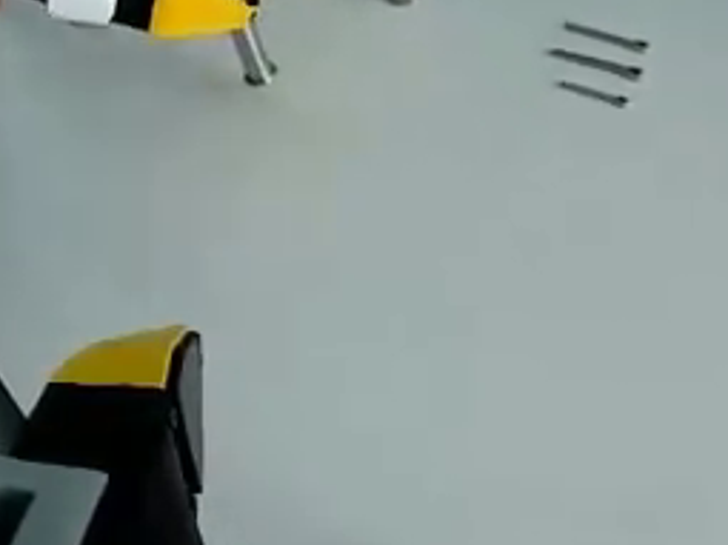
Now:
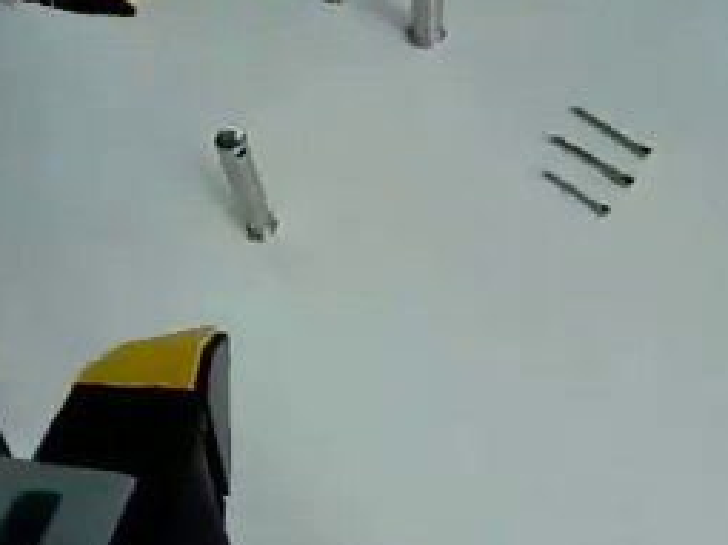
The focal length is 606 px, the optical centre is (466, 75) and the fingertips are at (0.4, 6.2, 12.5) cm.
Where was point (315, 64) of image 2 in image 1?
[306, 38]
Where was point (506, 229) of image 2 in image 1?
[534, 137]
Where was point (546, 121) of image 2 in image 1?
[542, 38]
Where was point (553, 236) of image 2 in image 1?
[575, 134]
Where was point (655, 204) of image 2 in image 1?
[662, 93]
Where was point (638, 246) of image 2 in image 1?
[655, 135]
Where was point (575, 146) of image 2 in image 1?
[576, 54]
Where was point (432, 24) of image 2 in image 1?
out of view
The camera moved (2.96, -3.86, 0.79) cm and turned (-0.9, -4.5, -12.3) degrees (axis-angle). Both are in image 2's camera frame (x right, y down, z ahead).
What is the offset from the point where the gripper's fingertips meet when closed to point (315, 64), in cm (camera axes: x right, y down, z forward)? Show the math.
In image 1: (306, 38)
Lens distortion: small
Without the rotation = (306, 38) rotated by (0.9, 4.5, 12.3) degrees = (368, 1)
Shift in y = 1 - 64 = -63 px
Pixels from centre = 1 - 75 = -74 px
Depth = (focal length * move down - pixels from centre * move ahead) / shift = (606 * (-3.86) - (-74) * 0.79) / (-63) = (-2339.16 - (-58.46)) / (-63) = -2280.7 / (-63) = 36.2 cm
Right of the camera: about -9.2 cm
Down from the camera: about -0.7 cm
Offset = (right, down, depth) - fingertips = (-9.2, -0.7, 36.2) - (0.4, 6.2, 12.5) = (-9.6, -6.9, 23.7) cm
Between the fingers? no
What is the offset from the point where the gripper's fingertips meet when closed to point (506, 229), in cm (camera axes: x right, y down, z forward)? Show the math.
In image 1: (534, 137)
Lens distortion: small
Without the rotation = (534, 137) rotated by (0.9, 4.5, 12.3) degrees = (568, 146)
Shift in y = 146 - 229 = -83 px
Pixels from centre = 146 - 75 = 71 px
Depth = (focal length * move down - pixels from centre * move ahead) / shift = (606 * (-3.86) - 71 * 0.79) / (-83) = (-2339.16 - 56.09) / (-83) = -2395.25 / (-83) = 28.9 cm
Right of the camera: about 2.0 cm
Down from the camera: about 7.5 cm
Offset = (right, down, depth) - fingertips = (2.0, 7.5, 28.9) - (0.4, 6.2, 12.5) = (1.6, 1.3, 16.4) cm
Between the fingers? no
